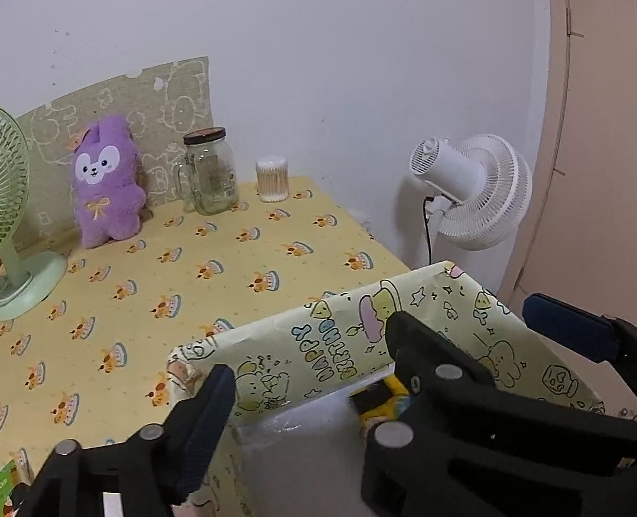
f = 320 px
From the camera, how far is the surface at (511, 252)? Answer: It's 44.9 inches away.
If I'm looking through this camera, how far away is the surface at (518, 311)? Answer: I'd estimate 44.8 inches.
How far is the surface at (352, 268) from me, looking through this camera? Answer: The surface at (352, 268) sits about 14.8 inches away.
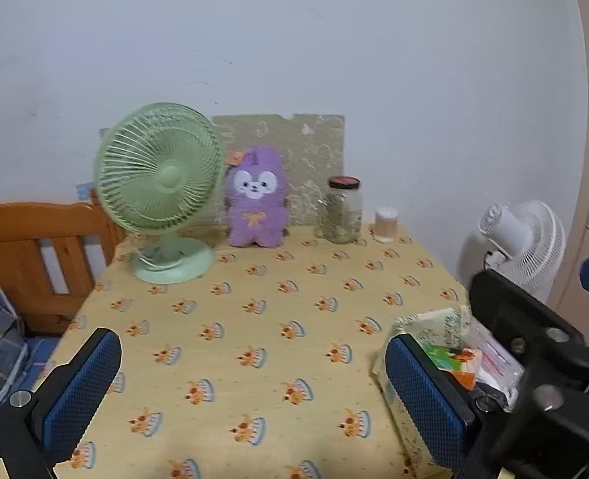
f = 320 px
From the camera, how far is the surface at (355, 397)? Answer: It's 13.5 inches away.
If I'm looking through this camera, how far away is the surface at (128, 354)? Answer: I'd estimate 15.0 inches.
How far is the surface at (253, 357) from me, looking through this camera? Answer: The surface at (253, 357) sits about 15.8 inches away.
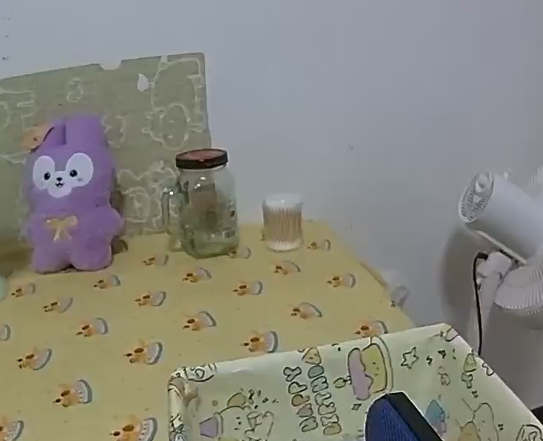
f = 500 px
From the camera, how far is the surface at (445, 128)? Answer: It's 33.1 inches away.
If I'm looking through this camera, how far away is the surface at (188, 27)? Answer: I'd estimate 27.2 inches.
How far is the surface at (16, 324) from me, looking through this camera? Answer: The surface at (16, 324) sits about 20.2 inches away.
